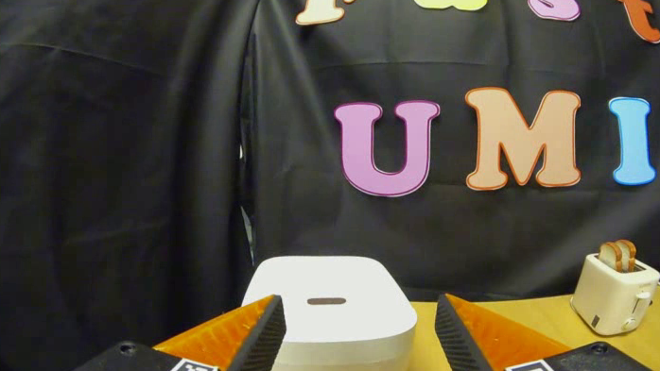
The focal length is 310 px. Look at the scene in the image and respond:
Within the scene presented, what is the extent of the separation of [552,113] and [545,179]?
19.7 centimetres

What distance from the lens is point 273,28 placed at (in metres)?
0.88

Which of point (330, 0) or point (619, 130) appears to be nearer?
point (619, 130)

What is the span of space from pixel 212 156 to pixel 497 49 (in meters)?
0.86

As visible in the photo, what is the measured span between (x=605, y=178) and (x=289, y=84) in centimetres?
98.1

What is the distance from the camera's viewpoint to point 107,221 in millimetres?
498

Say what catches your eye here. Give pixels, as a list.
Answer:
- closed white rice cooker (333,327)

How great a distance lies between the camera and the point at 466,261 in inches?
29.15

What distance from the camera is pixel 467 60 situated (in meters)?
0.68

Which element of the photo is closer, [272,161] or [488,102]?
[488,102]

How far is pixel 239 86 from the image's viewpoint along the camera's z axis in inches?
34.11

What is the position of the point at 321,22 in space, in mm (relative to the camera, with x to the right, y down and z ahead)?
(-43, -604, 856)

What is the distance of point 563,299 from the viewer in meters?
0.55

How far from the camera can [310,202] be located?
0.90 m

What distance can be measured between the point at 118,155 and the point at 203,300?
20.31 inches

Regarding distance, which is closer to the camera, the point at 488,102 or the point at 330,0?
the point at 488,102

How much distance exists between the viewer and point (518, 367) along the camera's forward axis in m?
0.07

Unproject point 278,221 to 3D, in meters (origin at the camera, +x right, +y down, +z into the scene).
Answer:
(-0.161, 0.127, 0.924)
